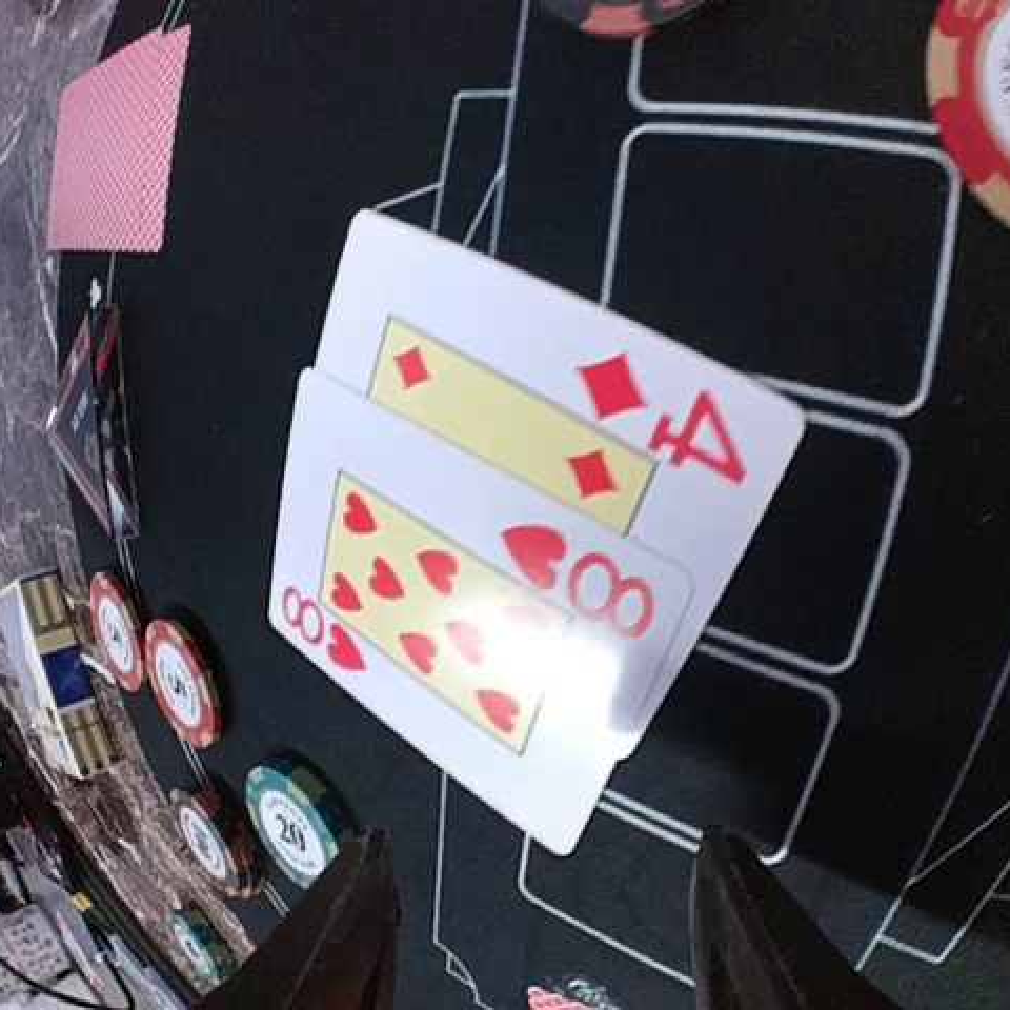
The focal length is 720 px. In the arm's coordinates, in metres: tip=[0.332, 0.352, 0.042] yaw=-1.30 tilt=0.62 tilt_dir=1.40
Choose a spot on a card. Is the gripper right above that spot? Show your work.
Card: at (485, 615)
Spot straight below the gripper: (623, 794)
Error right in the image ≈ -0.028 m
Error up in the image ≈ 0.027 m
Image right, in the arm's axes = (cos(yaw), sin(yaw)) = (cos(-1.30), sin(-1.30)) = (0.267, -0.964)
Image up, in the arm's axes = (-sin(yaw), cos(yaw)) = (0.964, 0.267)
Move = error right · image right + error up · image up = -0.028 · (0.267, -0.964) + 0.027 · (0.964, 0.267) = (0.019, 0.034) m
Target = tip + move = (0.332, 0.352) + (0.019, 0.034) = (0.351, 0.386) m
Length of the move = √(0.019² + 0.034²) = 0.039 m
Lined up (within 0.02 m)? 0.039 ≥ 0.02, so no
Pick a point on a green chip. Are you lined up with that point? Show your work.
Green chip: at (301, 825)
Spot straight below the gripper: (623, 794)
Error right in the image ≈ -0.085 m
Error up in the image ≈ -0.041 m
Image right, in the arm's axes = (cos(yaw), sin(yaw)) = (cos(-1.30), sin(-1.30)) = (0.267, -0.964)
Image up, in the arm's axes = (-sin(yaw), cos(yaw)) = (0.964, 0.267)
Move = error right · image right + error up · image up = -0.085 · (0.267, -0.964) + (-0.041) · (0.964, 0.267) = (-0.062, 0.071) m
Target = tip + move = (0.332, 0.352) + (-0.062, 0.071) = (0.270, 0.423) m
Length of the move = √((-0.062)² + 0.071²) = 0.094 m
Lined up (within 0.02 m)? 0.094 ≥ 0.02, so no
